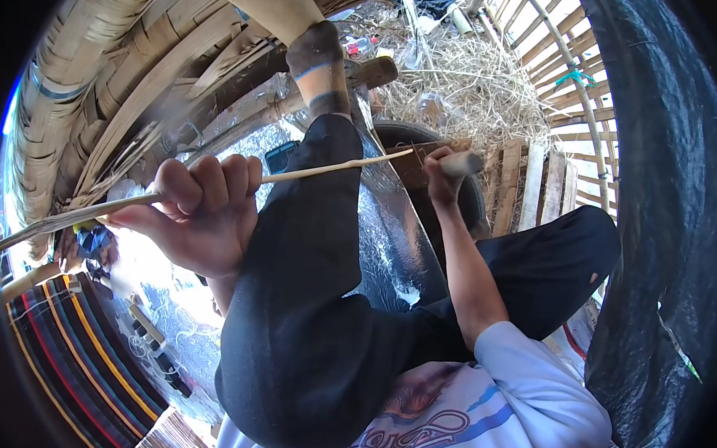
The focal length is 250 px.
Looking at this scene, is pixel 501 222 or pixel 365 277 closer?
pixel 365 277

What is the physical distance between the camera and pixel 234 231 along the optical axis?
7.01 inches

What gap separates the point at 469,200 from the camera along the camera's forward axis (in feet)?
2.07

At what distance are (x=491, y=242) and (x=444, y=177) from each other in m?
0.28

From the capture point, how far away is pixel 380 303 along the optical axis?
1.752 ft

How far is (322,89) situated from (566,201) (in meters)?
0.93

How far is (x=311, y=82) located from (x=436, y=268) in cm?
44.5

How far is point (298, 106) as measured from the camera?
1.488 feet

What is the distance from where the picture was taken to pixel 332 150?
1.007ft

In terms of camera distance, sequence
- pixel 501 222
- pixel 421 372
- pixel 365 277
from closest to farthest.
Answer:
1. pixel 421 372
2. pixel 365 277
3. pixel 501 222

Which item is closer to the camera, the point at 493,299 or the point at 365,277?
the point at 493,299

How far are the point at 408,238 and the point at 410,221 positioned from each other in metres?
0.04

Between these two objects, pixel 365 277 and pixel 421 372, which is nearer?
pixel 421 372

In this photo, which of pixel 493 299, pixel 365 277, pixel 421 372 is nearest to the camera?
pixel 421 372

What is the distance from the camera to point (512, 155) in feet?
2.28

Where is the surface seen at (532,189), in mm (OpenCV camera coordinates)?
(580, -115, 665)

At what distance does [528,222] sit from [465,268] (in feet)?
1.68

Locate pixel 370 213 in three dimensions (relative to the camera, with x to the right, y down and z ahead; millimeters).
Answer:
(23, -20, 482)

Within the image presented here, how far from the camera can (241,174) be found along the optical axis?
152 mm

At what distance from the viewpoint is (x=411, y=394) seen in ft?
0.83

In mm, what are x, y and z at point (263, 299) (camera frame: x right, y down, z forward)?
(-59, 46, 137)

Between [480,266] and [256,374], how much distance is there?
1.163ft

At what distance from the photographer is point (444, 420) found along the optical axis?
7.45 inches
